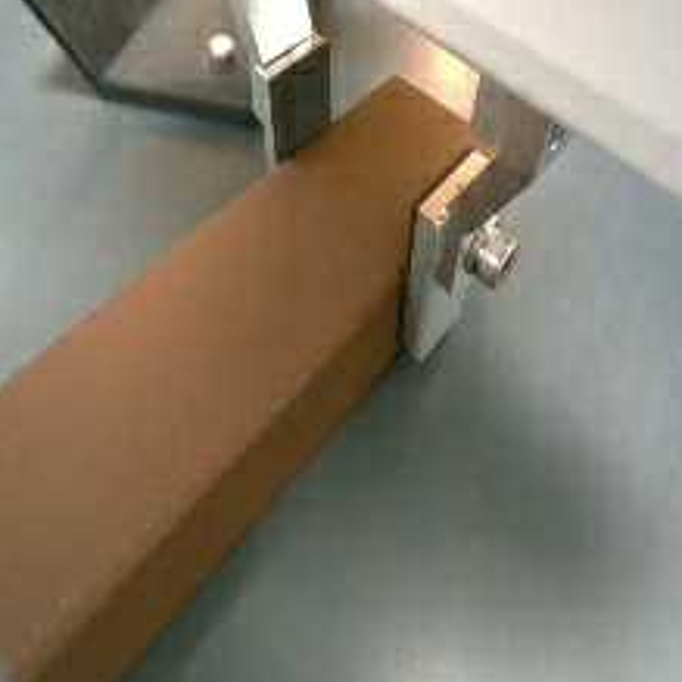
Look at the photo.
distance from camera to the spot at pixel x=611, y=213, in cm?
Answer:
17.6 centimeters
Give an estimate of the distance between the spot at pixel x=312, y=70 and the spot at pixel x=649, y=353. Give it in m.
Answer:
0.120 meters
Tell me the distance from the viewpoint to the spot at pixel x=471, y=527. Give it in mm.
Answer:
120 millimeters
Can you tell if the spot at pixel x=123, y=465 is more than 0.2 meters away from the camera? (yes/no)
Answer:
No
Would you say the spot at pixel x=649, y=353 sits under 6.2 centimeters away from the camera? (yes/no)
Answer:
No
